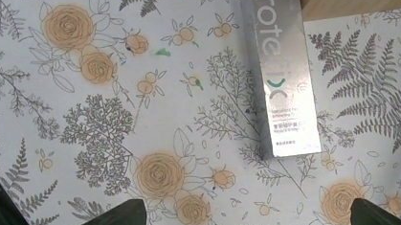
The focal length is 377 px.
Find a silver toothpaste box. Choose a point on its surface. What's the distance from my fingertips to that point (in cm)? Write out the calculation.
Where the fingertips would meet: pixel (246, 207), depth ≈ 14.9 cm
Silver toothpaste box: pixel (279, 69), depth ≈ 31.2 cm
Ahead = object depth - fingertip depth = 31.2 - 14.9 = 16.3 cm
Right of the fingertips ≈ 2.5 cm
Down from the fingertips ≈ -9.4 cm
Distance = √(ahead² + right² + down²) = √(16.3² + 2.5² + (-9.4)²) = 19.0 cm
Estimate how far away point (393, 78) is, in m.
0.375
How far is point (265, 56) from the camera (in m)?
0.310
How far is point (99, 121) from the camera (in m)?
0.317
